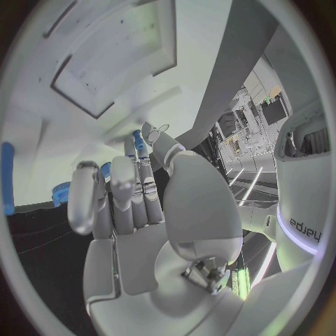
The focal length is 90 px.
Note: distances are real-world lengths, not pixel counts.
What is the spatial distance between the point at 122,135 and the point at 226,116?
6.876ft

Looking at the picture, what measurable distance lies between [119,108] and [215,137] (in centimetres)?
66.9

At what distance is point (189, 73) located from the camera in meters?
0.082

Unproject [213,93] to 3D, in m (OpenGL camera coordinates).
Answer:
(0.090, 0.111, -0.143)

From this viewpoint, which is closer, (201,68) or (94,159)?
(201,68)

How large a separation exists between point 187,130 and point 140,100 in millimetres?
200

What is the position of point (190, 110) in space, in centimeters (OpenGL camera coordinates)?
(4.7, 8.5, -16.0)

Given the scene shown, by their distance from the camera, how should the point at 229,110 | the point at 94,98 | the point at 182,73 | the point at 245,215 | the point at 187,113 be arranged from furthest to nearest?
1. the point at 229,110
2. the point at 245,215
3. the point at 187,113
4. the point at 182,73
5. the point at 94,98

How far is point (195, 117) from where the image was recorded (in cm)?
20.1

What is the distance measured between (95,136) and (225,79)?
0.206 meters

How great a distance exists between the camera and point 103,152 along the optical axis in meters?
0.127

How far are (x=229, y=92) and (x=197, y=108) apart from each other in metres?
0.097

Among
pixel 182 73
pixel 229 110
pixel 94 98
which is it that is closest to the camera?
pixel 94 98

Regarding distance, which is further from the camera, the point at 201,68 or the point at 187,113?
the point at 187,113

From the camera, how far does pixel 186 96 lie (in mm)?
118

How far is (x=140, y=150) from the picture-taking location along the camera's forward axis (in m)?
0.130

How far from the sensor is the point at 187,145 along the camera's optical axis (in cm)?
47.3

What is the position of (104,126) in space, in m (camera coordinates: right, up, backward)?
(-0.067, 0.036, -0.090)

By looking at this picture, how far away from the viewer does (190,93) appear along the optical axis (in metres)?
0.116

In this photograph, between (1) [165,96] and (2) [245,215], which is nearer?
(1) [165,96]

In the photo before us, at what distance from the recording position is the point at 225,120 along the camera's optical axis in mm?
1584

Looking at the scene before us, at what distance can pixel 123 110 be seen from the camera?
0.278ft

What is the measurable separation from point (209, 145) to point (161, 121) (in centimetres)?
70.4
